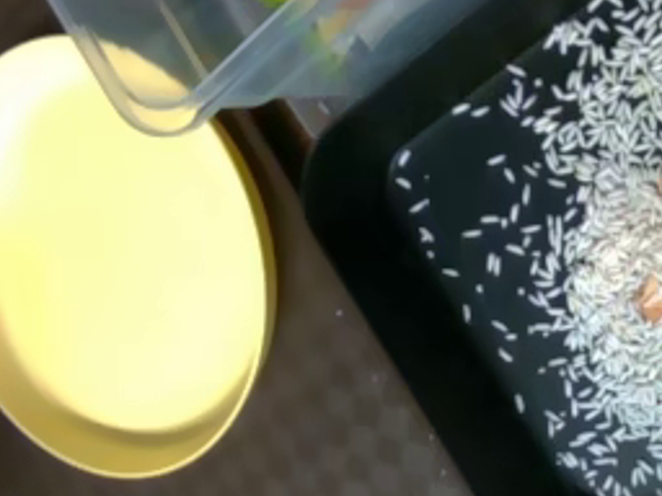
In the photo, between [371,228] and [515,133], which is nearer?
[515,133]

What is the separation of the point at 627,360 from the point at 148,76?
0.559ft

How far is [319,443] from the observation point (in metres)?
0.344

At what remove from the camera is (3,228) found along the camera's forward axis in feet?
1.369

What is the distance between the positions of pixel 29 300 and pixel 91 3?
0.210m

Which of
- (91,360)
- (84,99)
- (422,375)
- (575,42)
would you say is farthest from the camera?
(91,360)

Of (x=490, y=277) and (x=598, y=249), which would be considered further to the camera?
(x=490, y=277)

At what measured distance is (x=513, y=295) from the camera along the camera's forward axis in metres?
0.289

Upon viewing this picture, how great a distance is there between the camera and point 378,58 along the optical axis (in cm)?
28.8

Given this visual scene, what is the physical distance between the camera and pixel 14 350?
0.423 meters

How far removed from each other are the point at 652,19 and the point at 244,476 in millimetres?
247

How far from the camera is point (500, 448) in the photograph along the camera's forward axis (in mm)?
288

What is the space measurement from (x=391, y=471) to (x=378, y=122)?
0.443 ft

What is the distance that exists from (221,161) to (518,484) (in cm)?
16.8

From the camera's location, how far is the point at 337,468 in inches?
13.43

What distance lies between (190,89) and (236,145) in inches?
4.10

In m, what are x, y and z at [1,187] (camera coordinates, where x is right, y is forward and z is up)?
(-0.144, 0.411, 0.026)

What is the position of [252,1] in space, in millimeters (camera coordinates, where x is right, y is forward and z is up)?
(-27, 325, 90)

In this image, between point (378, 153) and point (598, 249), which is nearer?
point (598, 249)

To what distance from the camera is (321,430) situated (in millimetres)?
342

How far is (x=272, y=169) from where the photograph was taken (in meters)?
0.335

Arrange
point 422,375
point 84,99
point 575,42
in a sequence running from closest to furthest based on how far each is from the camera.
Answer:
point 575,42
point 422,375
point 84,99

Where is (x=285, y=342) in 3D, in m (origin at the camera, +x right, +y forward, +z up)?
(-0.017, 0.346, -0.038)
